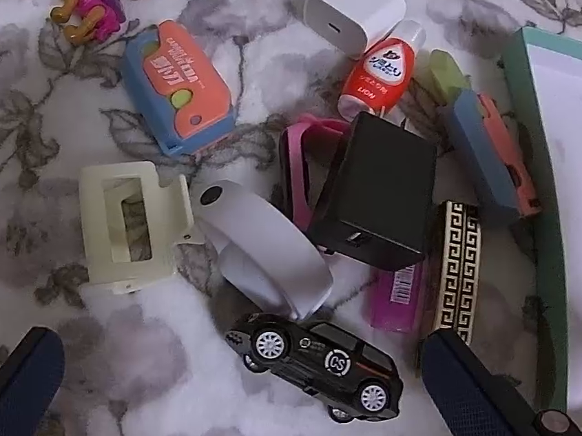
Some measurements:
- Is the orange-and-blue box at column 182, row 98 narrower than 1.9cm or not? Yes or no?
- no
- Determine whether the orange-and-blue box at column 182, row 98 is down or up from the black toy car in the image.
- up
- Measured against the orange-and-blue box at column 182, row 98, does the black toy car sit left or right in the frame?
- right
